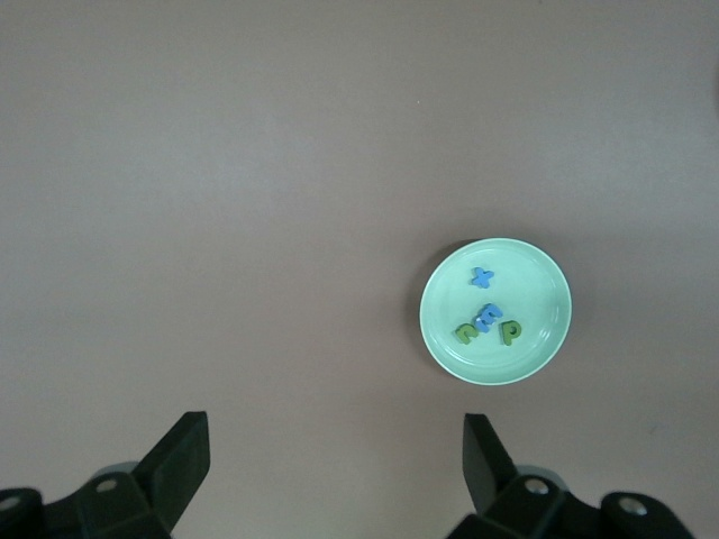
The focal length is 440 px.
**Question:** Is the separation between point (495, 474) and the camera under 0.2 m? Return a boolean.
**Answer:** true

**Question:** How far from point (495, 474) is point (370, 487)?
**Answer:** 0.596 m

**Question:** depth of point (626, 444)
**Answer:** 0.633 m

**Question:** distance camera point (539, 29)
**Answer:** 0.538 m

